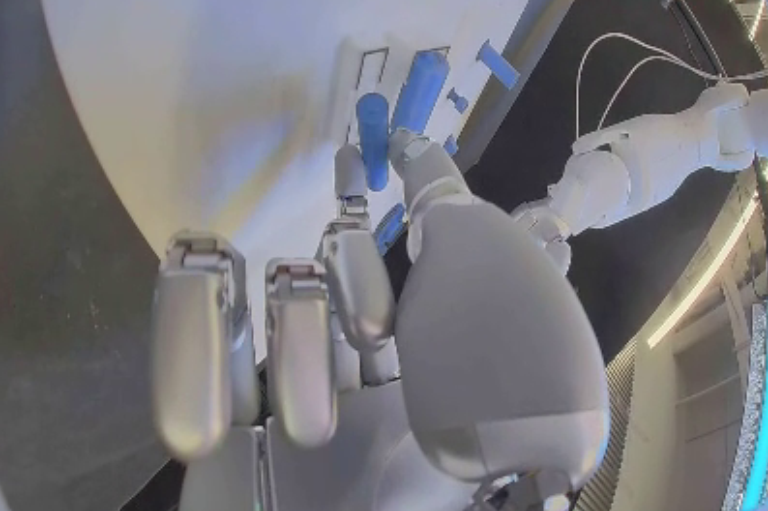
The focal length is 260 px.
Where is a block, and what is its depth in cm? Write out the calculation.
Location: (416, 91)
Edges: (405, 84), (437, 97)
Size in pixels = √((437 - 405)² + (97 - 84)²) = 35 px
Actual size ≈ 2.1 cm
Depth = focal length × actual size / size in pixels = 260 × 2.1 / 35 = 15.6 cm
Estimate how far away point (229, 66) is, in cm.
7.8
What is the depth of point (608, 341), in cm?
91.6
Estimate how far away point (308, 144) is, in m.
0.144
